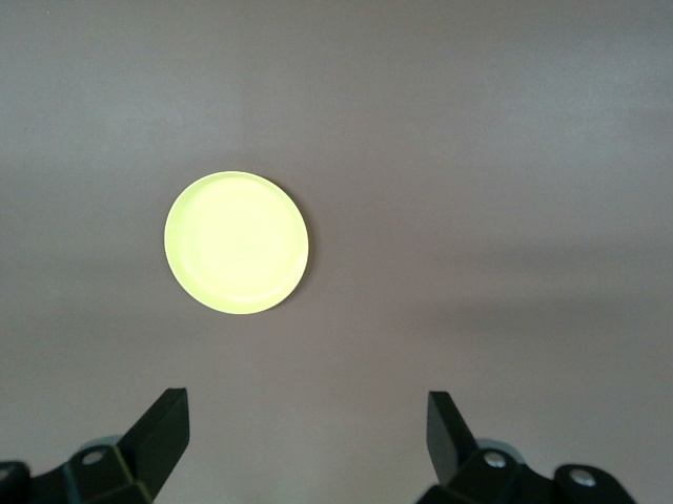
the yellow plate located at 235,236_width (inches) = 7.3
